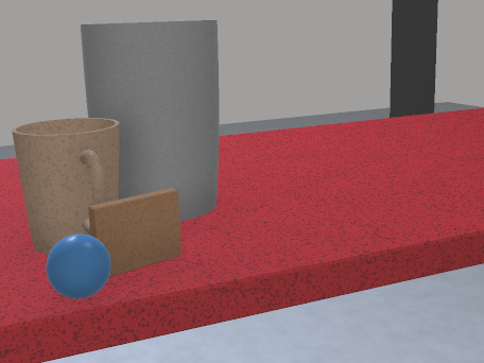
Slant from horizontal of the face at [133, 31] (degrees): 90
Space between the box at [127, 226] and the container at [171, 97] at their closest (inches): 2.8
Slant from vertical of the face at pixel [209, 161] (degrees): 4
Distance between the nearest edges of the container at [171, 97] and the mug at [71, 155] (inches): 0.3
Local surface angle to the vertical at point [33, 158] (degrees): 4
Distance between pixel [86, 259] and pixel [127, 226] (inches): 2.3
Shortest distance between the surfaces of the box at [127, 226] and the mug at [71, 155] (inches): 0.3
